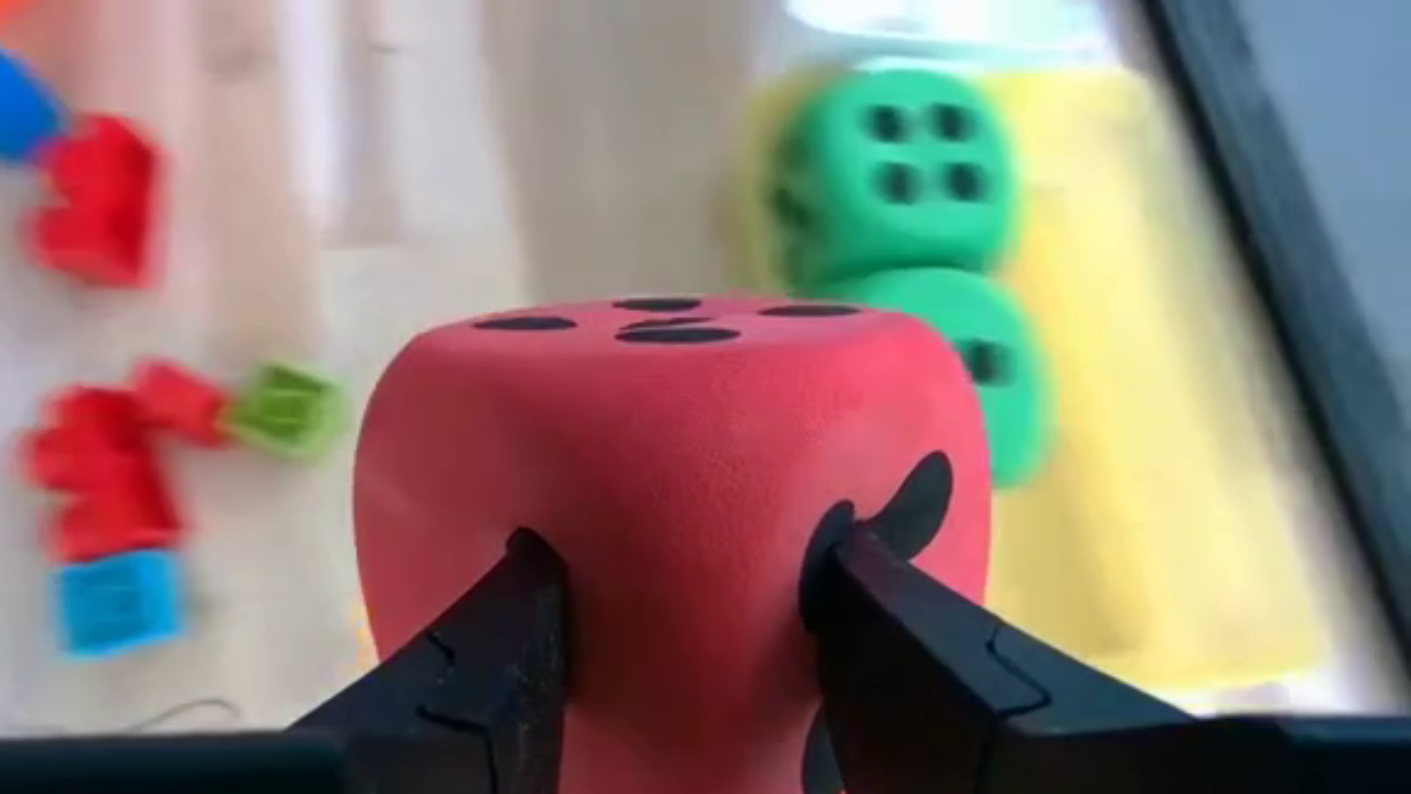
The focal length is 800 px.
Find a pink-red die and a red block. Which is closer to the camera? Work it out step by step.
Pink-red die: at (655, 428), depth ≈ 8.7 cm
Red block: at (89, 230), depth ≈ 30.7 cm
Depths: 8.7 < 30.7
Answer: pink-red die
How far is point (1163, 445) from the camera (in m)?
0.37
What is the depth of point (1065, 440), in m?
0.36
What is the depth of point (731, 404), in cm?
8.9
